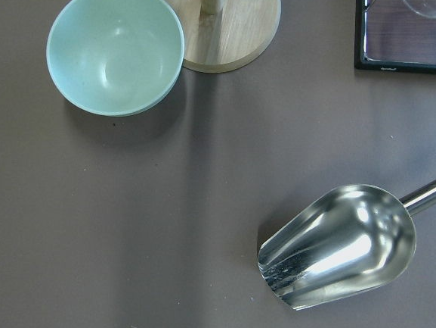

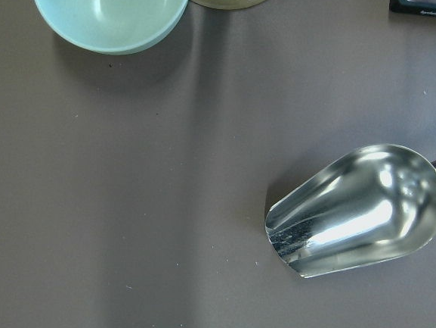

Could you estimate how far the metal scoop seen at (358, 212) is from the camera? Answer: roughly 32.4 centimetres
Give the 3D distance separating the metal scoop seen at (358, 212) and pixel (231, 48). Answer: roughly 20.6 centimetres
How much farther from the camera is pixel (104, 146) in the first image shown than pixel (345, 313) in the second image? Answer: 6.0 centimetres
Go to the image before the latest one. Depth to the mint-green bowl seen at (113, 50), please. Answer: roughly 42.1 centimetres
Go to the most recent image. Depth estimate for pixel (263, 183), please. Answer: roughly 36.3 centimetres
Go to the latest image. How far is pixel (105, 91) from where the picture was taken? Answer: roughly 36.7 centimetres
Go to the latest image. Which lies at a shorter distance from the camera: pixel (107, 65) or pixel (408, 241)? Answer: pixel (408, 241)
